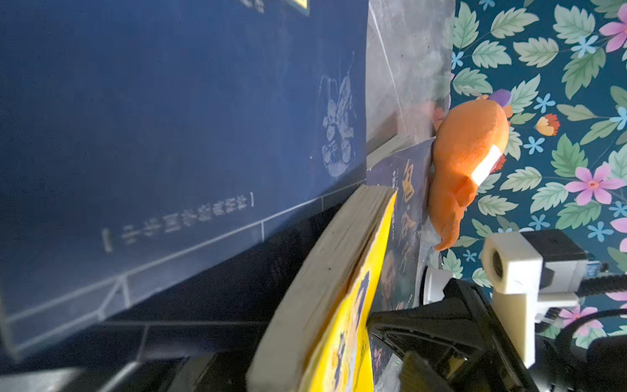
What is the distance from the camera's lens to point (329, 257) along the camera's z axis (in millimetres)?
114

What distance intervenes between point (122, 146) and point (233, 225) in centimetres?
3.9

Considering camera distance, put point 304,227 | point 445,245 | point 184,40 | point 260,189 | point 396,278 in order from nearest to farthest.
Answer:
point 184,40 → point 260,189 → point 304,227 → point 396,278 → point 445,245

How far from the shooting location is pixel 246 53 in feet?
0.307

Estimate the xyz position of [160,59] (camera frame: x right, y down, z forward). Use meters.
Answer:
(-0.038, -0.031, 0.068)

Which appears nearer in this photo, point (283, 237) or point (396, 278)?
point (283, 237)

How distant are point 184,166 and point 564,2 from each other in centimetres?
72.5

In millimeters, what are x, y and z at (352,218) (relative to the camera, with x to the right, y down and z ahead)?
(19, 11, 142)

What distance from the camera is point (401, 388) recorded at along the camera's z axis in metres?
0.093

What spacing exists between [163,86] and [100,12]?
0.017 m

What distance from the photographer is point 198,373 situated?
0.098 metres

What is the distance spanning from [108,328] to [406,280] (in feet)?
1.077

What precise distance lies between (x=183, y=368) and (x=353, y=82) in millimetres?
157

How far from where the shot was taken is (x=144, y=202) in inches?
2.57

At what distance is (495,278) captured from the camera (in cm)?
20.6

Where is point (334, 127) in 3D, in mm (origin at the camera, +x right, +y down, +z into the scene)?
(11, -34, 155)

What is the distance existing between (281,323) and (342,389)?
68mm

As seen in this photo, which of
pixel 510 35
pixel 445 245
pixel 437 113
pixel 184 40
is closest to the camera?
pixel 184 40

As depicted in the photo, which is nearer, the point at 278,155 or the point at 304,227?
the point at 278,155

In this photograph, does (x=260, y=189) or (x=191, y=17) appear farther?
(x=260, y=189)

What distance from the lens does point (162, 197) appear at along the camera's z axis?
0.069 meters

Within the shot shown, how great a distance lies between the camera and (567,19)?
533 mm

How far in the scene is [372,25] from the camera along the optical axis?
243 millimetres
